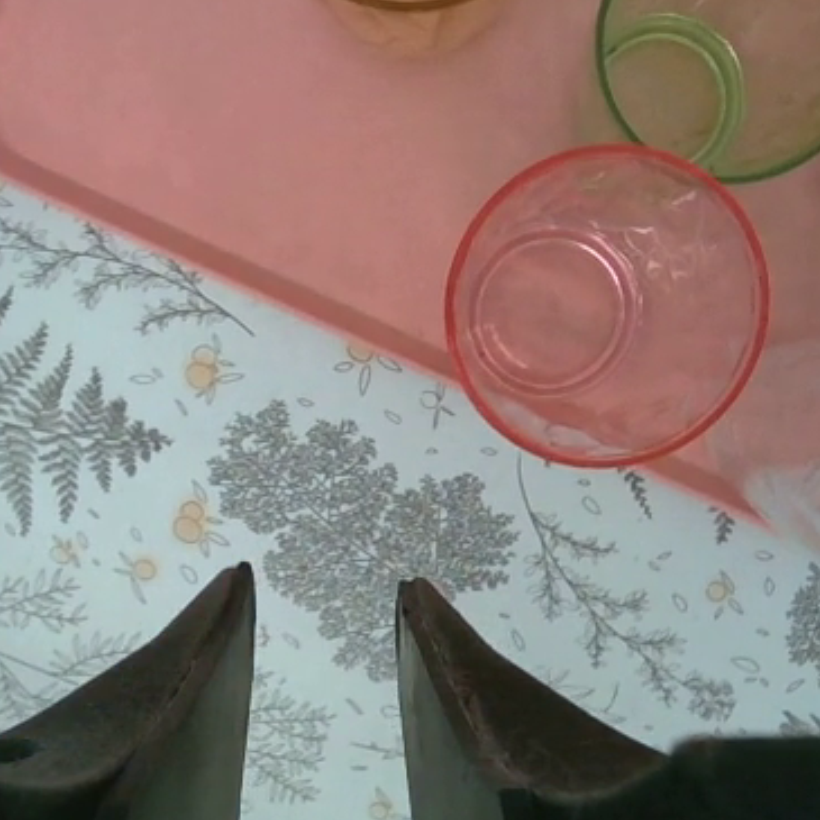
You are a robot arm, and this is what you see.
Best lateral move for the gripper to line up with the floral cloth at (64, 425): left.
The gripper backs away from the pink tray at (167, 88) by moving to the right.
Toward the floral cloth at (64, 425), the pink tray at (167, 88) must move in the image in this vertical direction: down.
